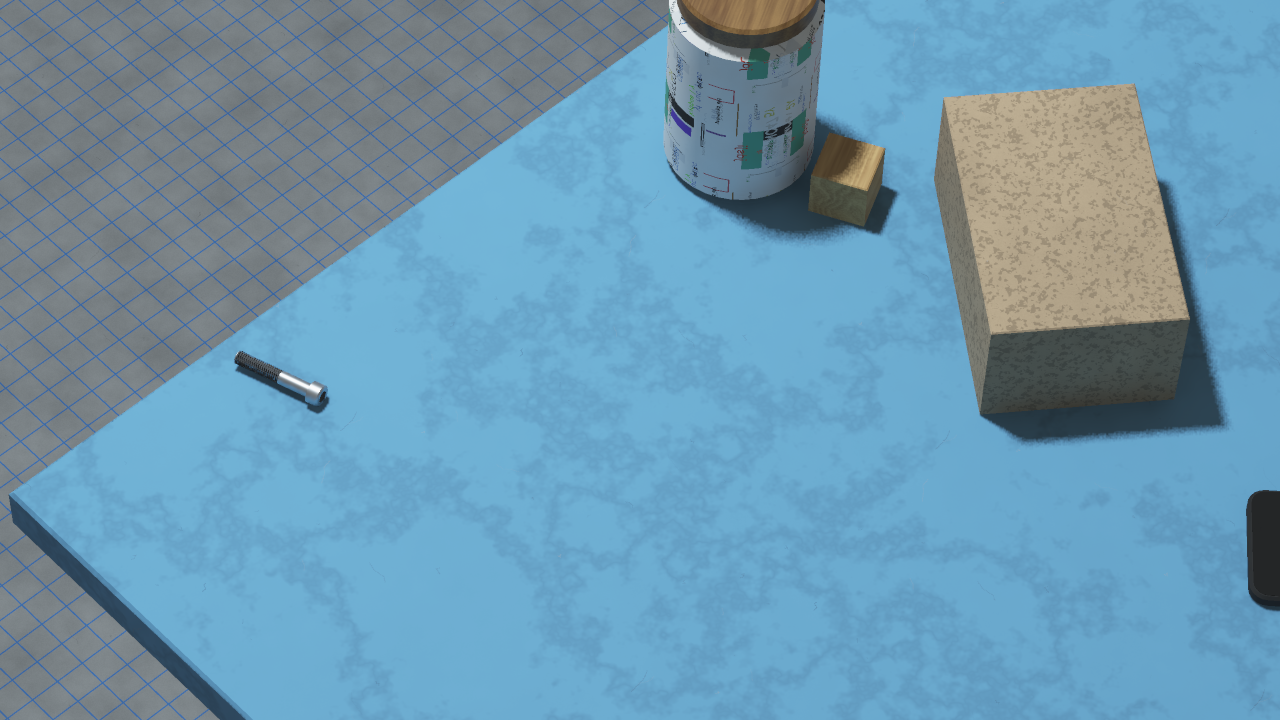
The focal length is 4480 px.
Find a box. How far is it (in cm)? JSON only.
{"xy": [1059, 249], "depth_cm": 237.3}
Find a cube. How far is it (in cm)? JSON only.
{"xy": [846, 179], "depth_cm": 245.0}
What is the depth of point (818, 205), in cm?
247.0
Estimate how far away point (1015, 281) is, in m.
2.360
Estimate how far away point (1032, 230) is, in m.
2.380
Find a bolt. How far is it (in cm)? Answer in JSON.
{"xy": [283, 378], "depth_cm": 238.9}
